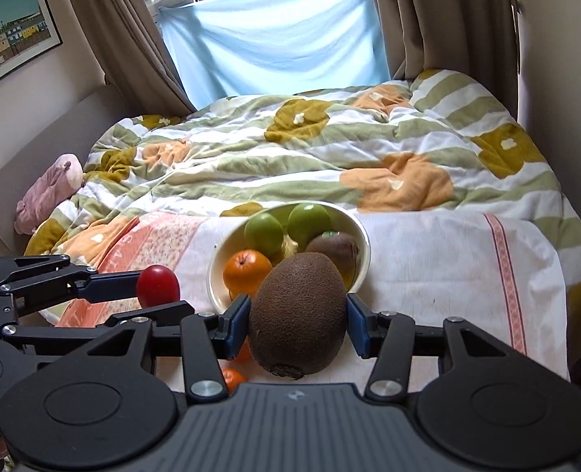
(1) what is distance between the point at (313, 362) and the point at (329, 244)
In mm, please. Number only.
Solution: 229
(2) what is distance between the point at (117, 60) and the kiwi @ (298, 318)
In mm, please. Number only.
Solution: 1877
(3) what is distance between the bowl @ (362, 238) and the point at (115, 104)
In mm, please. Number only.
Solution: 1745
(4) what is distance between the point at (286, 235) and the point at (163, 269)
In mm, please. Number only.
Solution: 263
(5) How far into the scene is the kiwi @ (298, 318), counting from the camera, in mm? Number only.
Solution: 116
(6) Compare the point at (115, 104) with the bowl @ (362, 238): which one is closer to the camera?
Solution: bowl @ (362, 238)
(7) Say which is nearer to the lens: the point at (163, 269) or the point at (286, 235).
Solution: point at (163, 269)
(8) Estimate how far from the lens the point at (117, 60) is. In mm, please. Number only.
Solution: 1324
